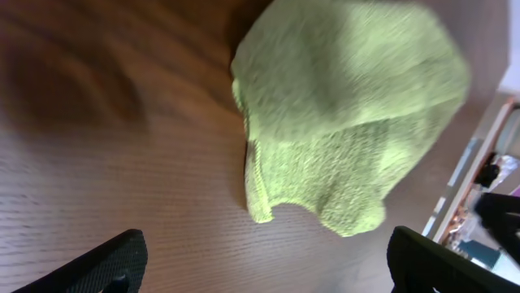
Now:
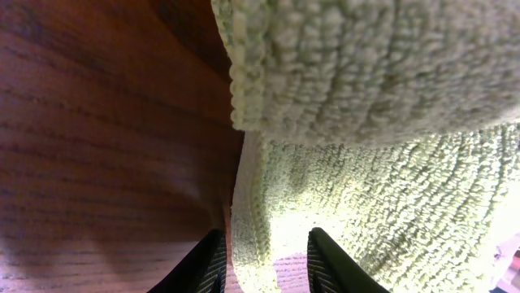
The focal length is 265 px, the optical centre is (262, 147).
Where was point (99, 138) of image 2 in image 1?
[188, 147]
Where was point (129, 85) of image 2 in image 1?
[199, 123]
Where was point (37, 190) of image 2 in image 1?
[167, 171]
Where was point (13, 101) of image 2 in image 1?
[162, 136]
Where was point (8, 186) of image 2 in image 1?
[159, 170]
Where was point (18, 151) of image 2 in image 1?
[162, 155]
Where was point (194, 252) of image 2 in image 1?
on the gripper
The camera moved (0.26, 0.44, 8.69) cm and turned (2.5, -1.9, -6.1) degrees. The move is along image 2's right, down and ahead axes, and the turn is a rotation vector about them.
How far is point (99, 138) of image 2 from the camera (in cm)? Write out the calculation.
In image 1: (188, 147)
Lens distortion: small
Without the rotation = (188, 147) rotated by (-2.5, 1.9, 6.1) degrees = (197, 151)
Parallax in x = 197 - 99 = 98 px
Pixels from centre = 197 - 262 = -65 px
Depth = (focal length * move right - pixels from centre * move ahead) / parallax = (265 * 0.26 - (-65) * 8.69) / 98 = (68.9 - (-564.85)) / 98 = 633.75 / 98 = 6.5 cm
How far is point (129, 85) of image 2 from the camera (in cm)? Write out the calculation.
In image 1: (199, 123)
Lens distortion: small
Without the rotation = (199, 123) rotated by (-2.5, 1.9, 6.1) degrees = (211, 129)
Parallax in x = 211 - 129 = 82 px
Pixels from centre = 211 - 262 = -51 px
Depth = (focal length * move right - pixels from centre * move ahead) / parallax = (265 * 0.26 - (-51) * 8.69) / 82 = (68.9 - (-443.19)) / 82 = 512.09 / 82 = 6.2 cm
